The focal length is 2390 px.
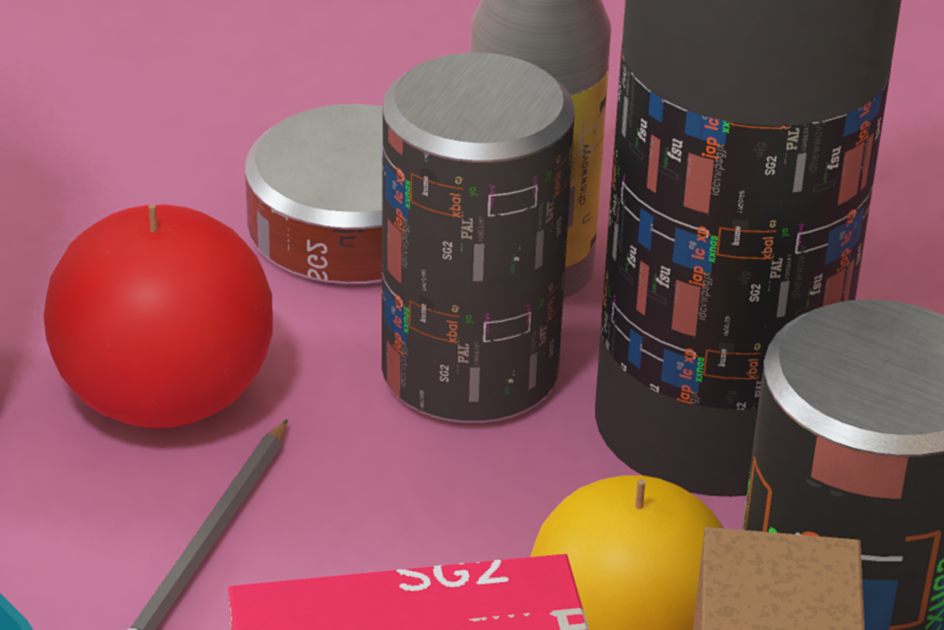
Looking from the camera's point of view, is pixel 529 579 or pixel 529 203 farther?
pixel 529 203

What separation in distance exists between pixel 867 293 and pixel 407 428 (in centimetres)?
19.9

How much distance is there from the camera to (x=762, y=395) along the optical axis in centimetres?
73.2

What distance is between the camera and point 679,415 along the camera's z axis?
824 mm

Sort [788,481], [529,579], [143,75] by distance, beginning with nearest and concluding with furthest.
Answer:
[529,579], [788,481], [143,75]

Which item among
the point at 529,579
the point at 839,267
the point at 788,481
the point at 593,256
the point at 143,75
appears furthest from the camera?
the point at 143,75

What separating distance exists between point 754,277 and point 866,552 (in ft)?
0.350

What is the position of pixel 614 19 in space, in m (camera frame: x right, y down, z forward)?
(0.066, -0.136, 1.102)

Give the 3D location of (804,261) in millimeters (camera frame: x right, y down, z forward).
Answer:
(109, -18, 783)

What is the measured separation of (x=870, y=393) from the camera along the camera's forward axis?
0.715 meters

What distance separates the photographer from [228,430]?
86.3 cm

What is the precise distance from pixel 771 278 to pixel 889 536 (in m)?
0.106

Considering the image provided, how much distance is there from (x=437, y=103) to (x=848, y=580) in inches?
9.22

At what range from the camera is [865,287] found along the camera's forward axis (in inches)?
37.07

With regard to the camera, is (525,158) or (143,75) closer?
(525,158)

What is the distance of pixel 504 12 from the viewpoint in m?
0.862

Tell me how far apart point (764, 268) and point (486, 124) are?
0.347 ft

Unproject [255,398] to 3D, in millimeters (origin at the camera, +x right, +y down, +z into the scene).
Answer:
(-80, 31, 878)

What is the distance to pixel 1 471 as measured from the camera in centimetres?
84.2

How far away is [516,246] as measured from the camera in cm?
81.9

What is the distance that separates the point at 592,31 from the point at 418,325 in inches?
4.94

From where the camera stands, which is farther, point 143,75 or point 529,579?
point 143,75

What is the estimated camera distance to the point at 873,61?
0.750 metres
